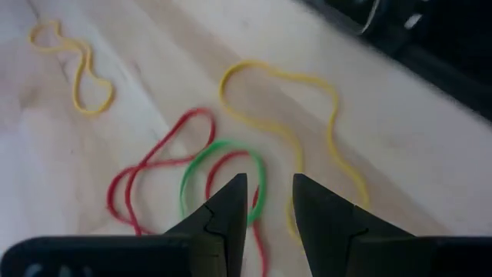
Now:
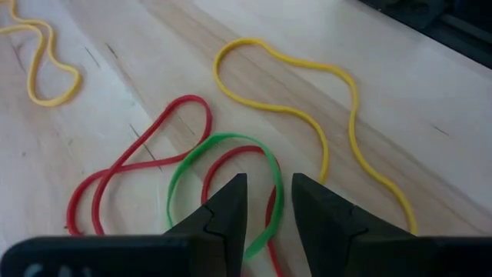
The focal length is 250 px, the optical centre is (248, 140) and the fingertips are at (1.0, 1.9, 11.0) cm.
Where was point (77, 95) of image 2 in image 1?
[111, 105]
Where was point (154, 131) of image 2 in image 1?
[171, 136]
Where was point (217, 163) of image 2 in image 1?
[218, 163]
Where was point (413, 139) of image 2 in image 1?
[370, 148]
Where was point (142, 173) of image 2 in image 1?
[161, 169]
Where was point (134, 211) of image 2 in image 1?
[155, 198]
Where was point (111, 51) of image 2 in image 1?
[136, 67]
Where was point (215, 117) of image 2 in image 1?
[218, 126]
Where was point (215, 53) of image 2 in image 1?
[222, 73]
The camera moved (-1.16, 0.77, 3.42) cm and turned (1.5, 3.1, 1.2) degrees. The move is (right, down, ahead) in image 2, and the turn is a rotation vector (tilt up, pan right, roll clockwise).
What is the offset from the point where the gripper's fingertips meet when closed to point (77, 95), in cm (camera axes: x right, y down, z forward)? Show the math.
Match in image 1: (111, 105)
Lens distortion: small
Without the rotation = (111, 105) rotated by (-1.5, -3.1, -1.2) degrees = (93, 114)
Shift in y = 114 - 95 = 19 px
Pixels from centre = 114 - 140 = -26 px
Depth = (focal length * move down - pixels from centre * move ahead) / shift = (250 * 0.77 - (-26) * 3.42) / 19 = (192.5 - (-88.92)) / 19 = 281.42 / 19 = 14.8 cm
Right of the camera ~ -10.3 cm
Down from the camera ~ -2.7 cm
From the fingertips = (right, down, depth) - fingertips = (-10.3, -2.7, 14.8) - (1.0, 1.9, 11.0) = (-11.3, -4.6, 3.8) cm
Between the fingers? no
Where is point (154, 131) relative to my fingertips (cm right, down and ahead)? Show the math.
Match in image 1: (171, 136)
Lens distortion: small
Without the rotation = (171, 136) rotated by (-1.5, -3.1, -1.2) degrees = (156, 144)
Shift in y = 144 - 131 = 13 px
Pixels from centre = 144 - 140 = 4 px
Depth = (focal length * move down - pixels from centre * move ahead) / shift = (250 * 0.77 - 4 * 3.42) / 13 = (192.5 - 13.68) / 13 = 178.82 / 13 = 13.8 cm
Right of the camera = (x - centre x) * depth / focal length = (154 - 248) * 13.8 / 250 = -5.2 cm
Down from the camera = (y - centre y) * depth / focal length = (131 - 140) * 13.8 / 250 = -0.5 cm
From the fingertips = (right, down, depth) - fingertips = (-5.2, -0.5, 13.8) - (1.0, 1.9, 11.0) = (-6.2, -2.4, 2.8) cm
Between the fingers? no
